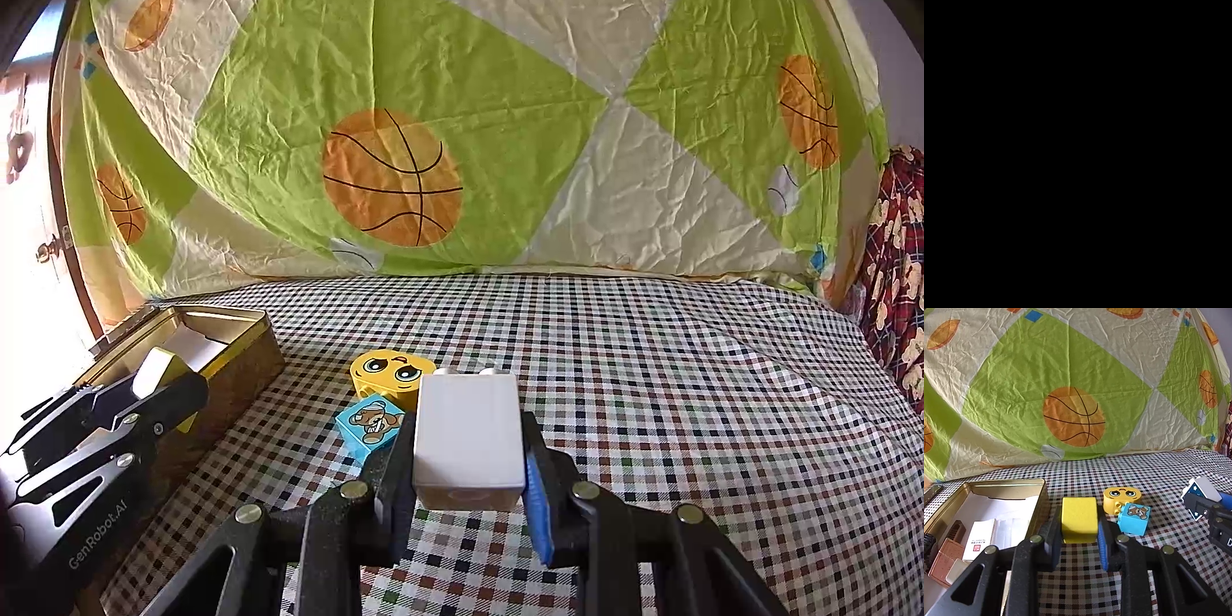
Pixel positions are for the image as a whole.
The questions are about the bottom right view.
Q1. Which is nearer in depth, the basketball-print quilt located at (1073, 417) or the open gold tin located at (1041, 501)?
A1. The open gold tin.

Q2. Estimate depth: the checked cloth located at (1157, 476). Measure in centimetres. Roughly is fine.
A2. Approximately 33 centimeters.

